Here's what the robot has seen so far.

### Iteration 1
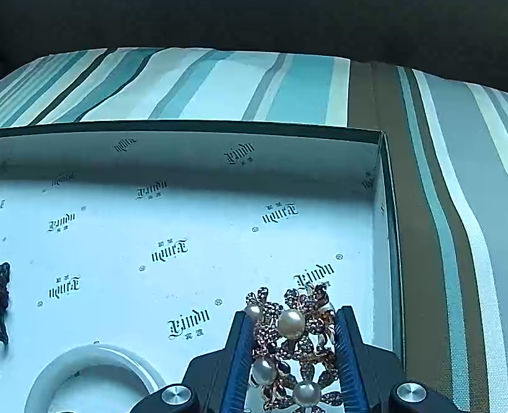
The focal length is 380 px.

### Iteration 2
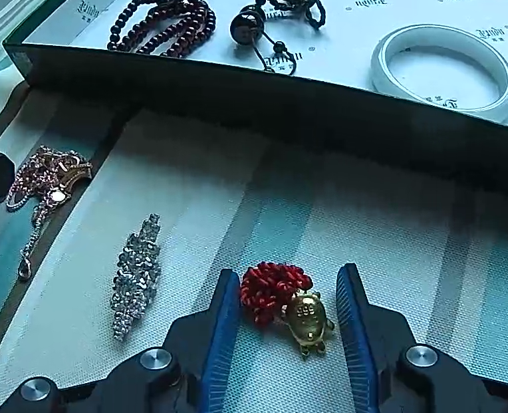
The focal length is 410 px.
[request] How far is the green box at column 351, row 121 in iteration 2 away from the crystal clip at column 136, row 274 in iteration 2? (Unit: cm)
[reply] 9.1
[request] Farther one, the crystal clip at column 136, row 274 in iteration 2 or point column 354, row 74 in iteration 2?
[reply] point column 354, row 74 in iteration 2
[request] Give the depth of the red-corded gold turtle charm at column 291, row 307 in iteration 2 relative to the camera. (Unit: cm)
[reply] 12.2
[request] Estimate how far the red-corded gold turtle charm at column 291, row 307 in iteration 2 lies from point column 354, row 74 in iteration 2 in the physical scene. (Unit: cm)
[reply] 11.3
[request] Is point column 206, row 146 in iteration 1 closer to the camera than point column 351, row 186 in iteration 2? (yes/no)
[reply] no
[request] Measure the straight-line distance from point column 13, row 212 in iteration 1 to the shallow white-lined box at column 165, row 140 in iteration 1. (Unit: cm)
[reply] 11.9
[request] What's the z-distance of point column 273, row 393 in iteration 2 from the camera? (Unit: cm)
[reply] 11.5
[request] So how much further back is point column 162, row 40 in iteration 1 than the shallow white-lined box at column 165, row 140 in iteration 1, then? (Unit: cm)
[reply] 44.4
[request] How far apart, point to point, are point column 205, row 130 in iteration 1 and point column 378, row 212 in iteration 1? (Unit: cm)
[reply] 10.3
